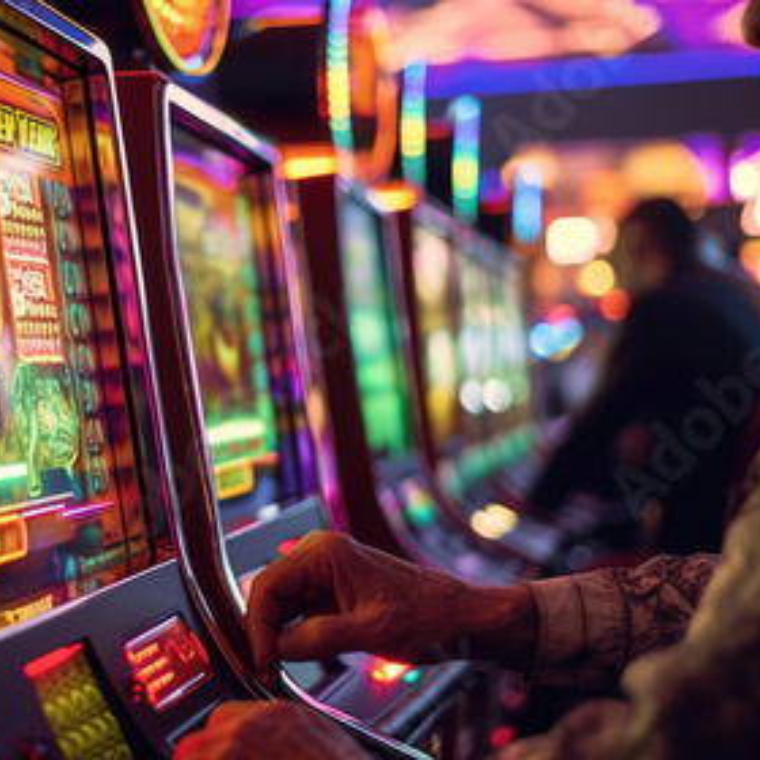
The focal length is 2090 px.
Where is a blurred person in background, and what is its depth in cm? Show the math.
Position in the image: (674, 386)
Edges: (650, 546), (685, 213)
Span in the image = sqrt((685 - 650)^2 + (546 - 213)^2) = 335 px
Real span: about 67.3 cm
Depth = focal length * real span / span in the image = 2090 * 67.3 / 335 = 419.9 cm
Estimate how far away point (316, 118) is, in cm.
332.9
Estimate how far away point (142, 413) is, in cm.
248.0
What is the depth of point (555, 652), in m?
2.448
